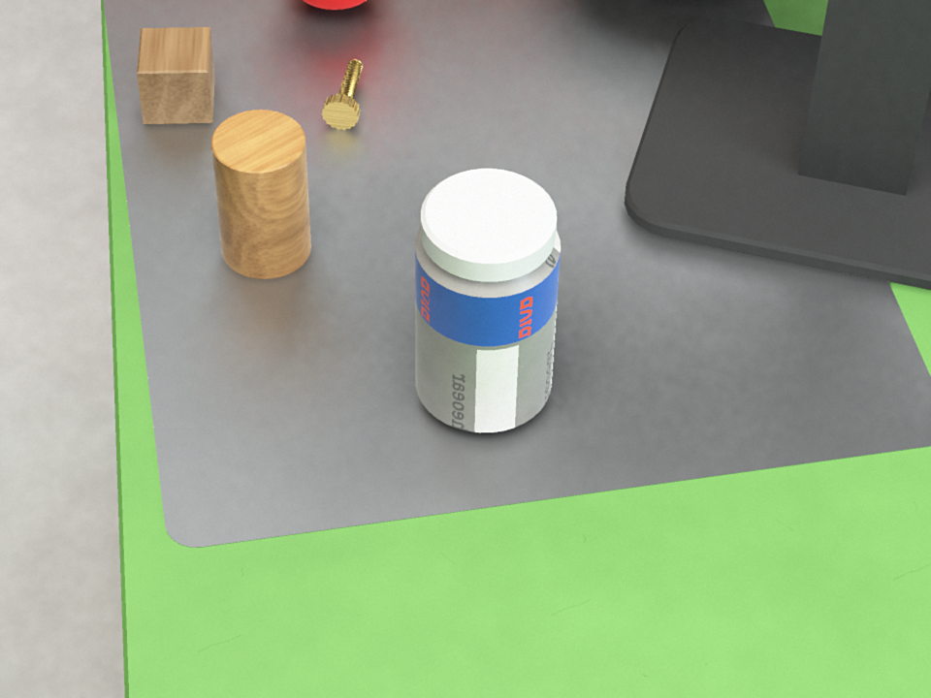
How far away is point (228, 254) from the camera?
1.051m

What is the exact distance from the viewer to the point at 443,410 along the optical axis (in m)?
0.978

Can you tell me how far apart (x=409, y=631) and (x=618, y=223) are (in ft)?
0.880

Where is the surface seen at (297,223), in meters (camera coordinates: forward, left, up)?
(1.035, 0.081, 0.060)

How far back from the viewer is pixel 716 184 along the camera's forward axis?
1.088 meters

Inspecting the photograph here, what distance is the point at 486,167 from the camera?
1.109 m

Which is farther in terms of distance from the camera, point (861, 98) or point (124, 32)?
point (124, 32)

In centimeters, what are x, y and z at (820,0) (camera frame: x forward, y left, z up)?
(120.7, -19.9, 19.5)

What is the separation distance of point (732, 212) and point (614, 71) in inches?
5.15

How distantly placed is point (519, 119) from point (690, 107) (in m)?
0.090

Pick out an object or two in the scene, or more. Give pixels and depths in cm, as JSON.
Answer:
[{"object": "bolt", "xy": [343, 102], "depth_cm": 111.4}, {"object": "jar", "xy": [486, 300], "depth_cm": 91.6}]

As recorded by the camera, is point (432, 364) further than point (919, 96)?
No

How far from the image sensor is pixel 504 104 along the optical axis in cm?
114.3

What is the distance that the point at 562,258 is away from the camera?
1.065 m

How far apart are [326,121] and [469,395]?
8.90 inches

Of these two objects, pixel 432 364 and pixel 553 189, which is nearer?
pixel 432 364

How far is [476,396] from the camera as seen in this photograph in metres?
0.962

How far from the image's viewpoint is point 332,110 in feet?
3.668
